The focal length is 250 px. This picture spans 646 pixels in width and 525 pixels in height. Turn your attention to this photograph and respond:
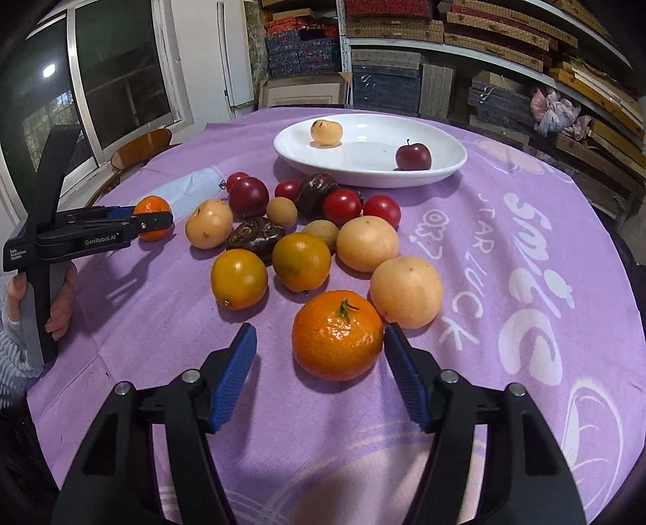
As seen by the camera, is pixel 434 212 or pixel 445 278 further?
pixel 434 212

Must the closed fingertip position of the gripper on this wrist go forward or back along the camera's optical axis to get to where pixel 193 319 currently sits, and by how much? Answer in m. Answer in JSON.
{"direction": "forward", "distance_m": 0.026}

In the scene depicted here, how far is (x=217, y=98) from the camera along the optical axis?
1192 millimetres

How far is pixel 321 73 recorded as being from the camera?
43.74 inches

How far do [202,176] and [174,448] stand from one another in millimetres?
343

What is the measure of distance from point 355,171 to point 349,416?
0.626 ft

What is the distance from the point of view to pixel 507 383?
0.328 feet

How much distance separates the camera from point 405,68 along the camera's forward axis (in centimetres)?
94.2

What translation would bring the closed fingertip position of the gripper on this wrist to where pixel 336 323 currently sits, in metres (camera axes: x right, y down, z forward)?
(0.007, -0.011, -0.022)

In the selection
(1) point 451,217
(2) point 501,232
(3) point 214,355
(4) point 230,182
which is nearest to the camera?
(3) point 214,355

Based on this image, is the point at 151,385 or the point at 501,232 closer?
the point at 151,385

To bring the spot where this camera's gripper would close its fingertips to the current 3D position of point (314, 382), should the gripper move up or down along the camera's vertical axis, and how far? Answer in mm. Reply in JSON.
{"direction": "down", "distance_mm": 26}

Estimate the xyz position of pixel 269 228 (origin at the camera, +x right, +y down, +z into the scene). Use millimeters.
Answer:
(-37, -28, 182)

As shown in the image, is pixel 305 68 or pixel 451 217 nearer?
pixel 451 217

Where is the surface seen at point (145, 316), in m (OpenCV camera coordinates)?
(-0.136, 0.040, 0.157)

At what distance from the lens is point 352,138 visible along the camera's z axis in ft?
1.177

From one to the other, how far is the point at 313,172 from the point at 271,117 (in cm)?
45.5

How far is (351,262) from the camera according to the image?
166 mm

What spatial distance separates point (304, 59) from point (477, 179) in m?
1.544

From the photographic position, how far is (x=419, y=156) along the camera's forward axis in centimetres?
22.5

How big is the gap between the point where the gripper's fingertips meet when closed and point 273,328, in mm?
34

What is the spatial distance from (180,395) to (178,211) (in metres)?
0.255

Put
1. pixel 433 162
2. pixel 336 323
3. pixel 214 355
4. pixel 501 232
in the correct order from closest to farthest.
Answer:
1. pixel 214 355
2. pixel 336 323
3. pixel 501 232
4. pixel 433 162

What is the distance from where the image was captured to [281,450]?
0.098 metres

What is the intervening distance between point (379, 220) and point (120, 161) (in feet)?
3.924

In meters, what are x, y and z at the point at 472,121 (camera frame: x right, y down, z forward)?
(0.783, -0.739, 0.928)

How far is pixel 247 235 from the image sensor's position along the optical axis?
0.180m
